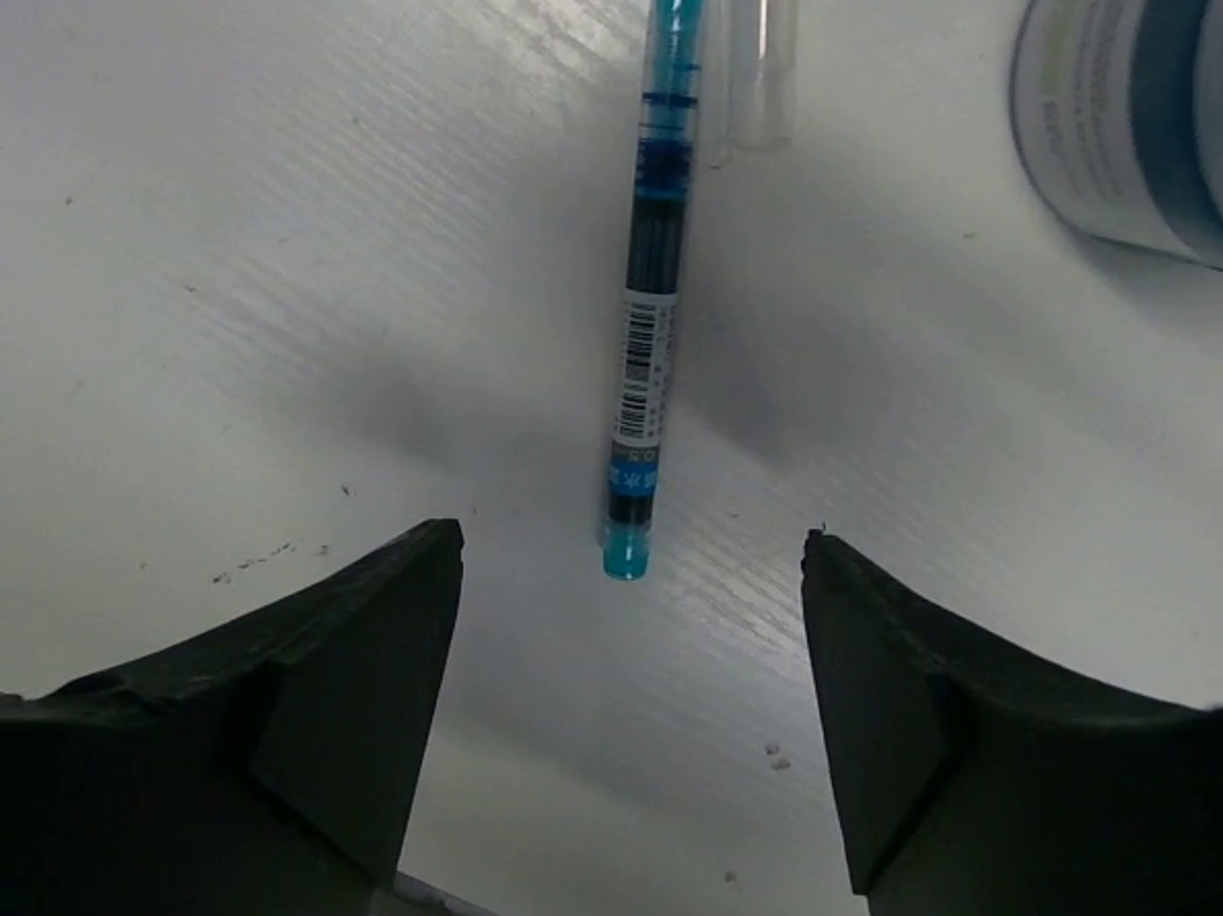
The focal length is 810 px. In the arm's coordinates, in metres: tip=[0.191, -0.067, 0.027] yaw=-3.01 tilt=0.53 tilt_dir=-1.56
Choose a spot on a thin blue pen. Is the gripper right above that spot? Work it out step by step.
Thin blue pen: pixel (643, 344)
Where the gripper would land: (624, 512)
Offset right in the image ≈ 0.003 m
Offset up in the image ≈ 0.034 m
Image right, in the arm's axes = (cos(yaw), sin(yaw)) = (cos(-3.01), sin(-3.01)) = (-0.991, -0.131)
Image up, in the arm's axes = (-sin(yaw), cos(yaw)) = (0.131, -0.991)
Move = offset right * image right + offset up * image up = 0.003 * (-0.991, -0.131) + 0.034 * (0.131, -0.991) = (0.001, -0.034) m
Goal = tip + move = (0.191, -0.067) + (0.001, -0.034) = (0.192, -0.101) m
Distance to move = sqrt(0.001^2 + (-0.034)^2) = 0.034 m
Lined up (within 0.02 m)? 0.034 >= 0.02, so no
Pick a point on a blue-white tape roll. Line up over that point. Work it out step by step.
Blue-white tape roll: pixel (1184, 97)
Where the gripper would land: (624, 512)
Offset right in the image ≈ 0.068 m
Offset up in the image ≈ 0.075 m
Image right, in the arm's axes = (cos(yaw), sin(yaw)) = (cos(-3.01), sin(-3.01)) = (-0.991, -0.131)
Image up, in the arm's axes = (-sin(yaw), cos(yaw)) = (0.131, -0.991)
Move = offset right * image right + offset up * image up = 0.068 * (-0.991, -0.131) + 0.075 * (0.131, -0.991) = (-0.058, -0.083) m
Goal = tip + move = (0.191, -0.067) + (-0.058, -0.083) = (0.133, -0.150) m
Distance to move = sqrt((-0.058)^2 + (-0.083)^2) = 0.101 m
Lined up before the move (within 0.02 m)? 0.101 >= 0.02, so no
